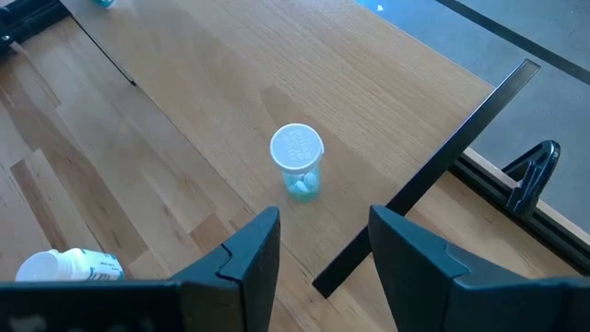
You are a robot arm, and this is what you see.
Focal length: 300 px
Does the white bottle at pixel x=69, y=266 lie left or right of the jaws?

Pretty sure it's left.

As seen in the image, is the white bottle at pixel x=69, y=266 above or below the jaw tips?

In the image, the white bottle at pixel x=69, y=266 is below the jaw tips.

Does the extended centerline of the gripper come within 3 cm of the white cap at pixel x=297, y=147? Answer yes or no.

yes

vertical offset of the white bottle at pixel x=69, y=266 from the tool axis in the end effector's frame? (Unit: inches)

Move the gripper 4.9 in down.

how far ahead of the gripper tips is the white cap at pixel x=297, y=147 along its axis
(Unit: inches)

About 2.0 in, forward only.

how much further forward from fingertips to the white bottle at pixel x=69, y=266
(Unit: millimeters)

Roughly 126 mm.

